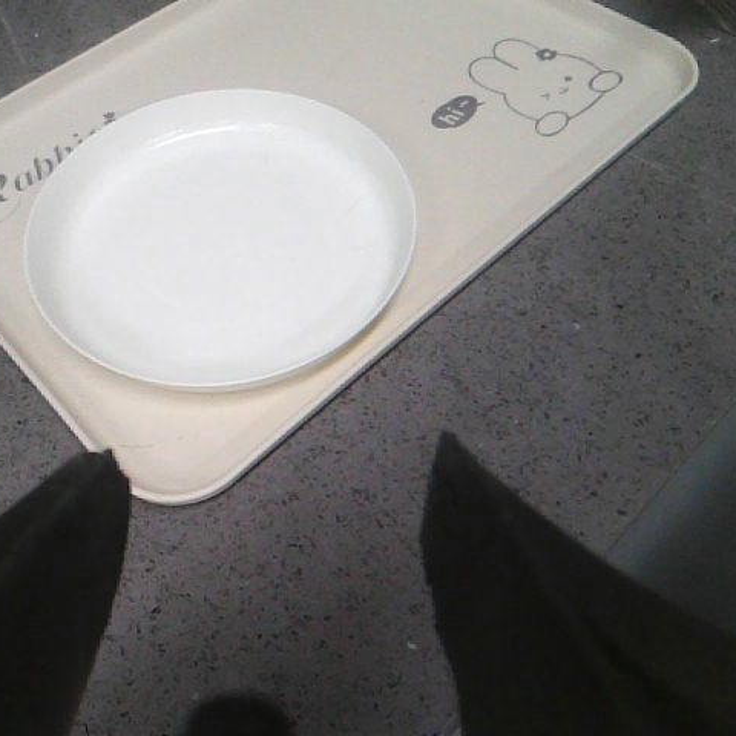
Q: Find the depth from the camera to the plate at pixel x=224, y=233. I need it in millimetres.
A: about 370 millimetres
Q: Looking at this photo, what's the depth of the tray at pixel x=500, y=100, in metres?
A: about 0.413 metres
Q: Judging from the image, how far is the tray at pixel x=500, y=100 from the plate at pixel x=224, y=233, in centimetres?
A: about 17.3 centimetres
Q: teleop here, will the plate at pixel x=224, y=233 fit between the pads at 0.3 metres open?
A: yes
